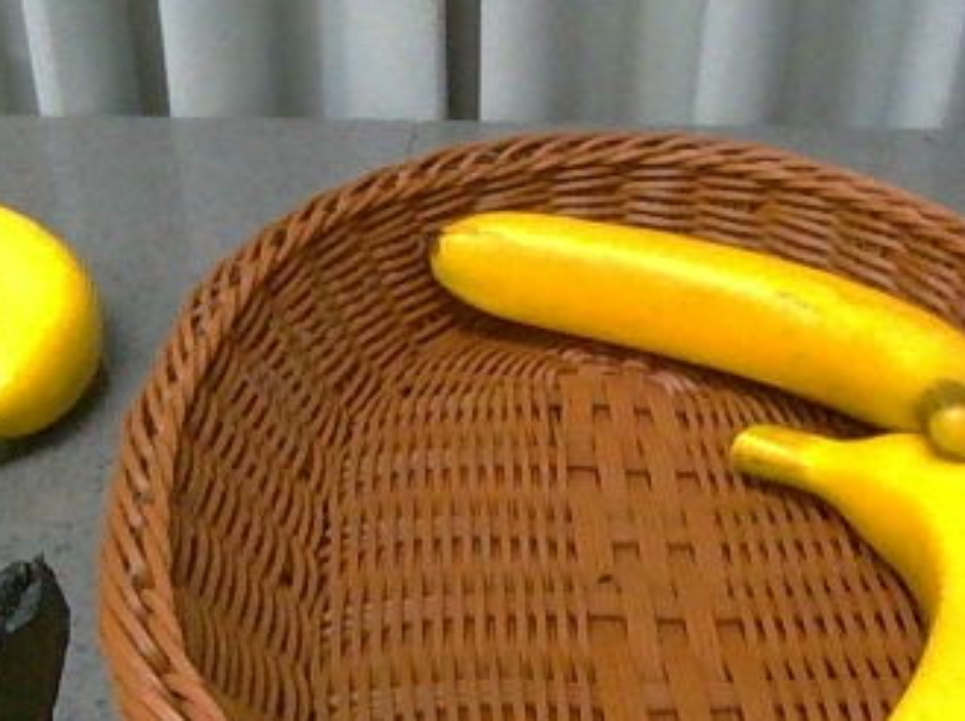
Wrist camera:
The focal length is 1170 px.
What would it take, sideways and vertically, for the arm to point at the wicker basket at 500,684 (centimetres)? right 1.4, down 14.2
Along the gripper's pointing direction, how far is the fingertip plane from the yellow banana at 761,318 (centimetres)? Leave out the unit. 22.9
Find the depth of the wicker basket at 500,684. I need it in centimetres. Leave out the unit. 27.5
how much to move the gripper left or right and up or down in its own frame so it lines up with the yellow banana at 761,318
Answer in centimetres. right 9.8, down 10.6
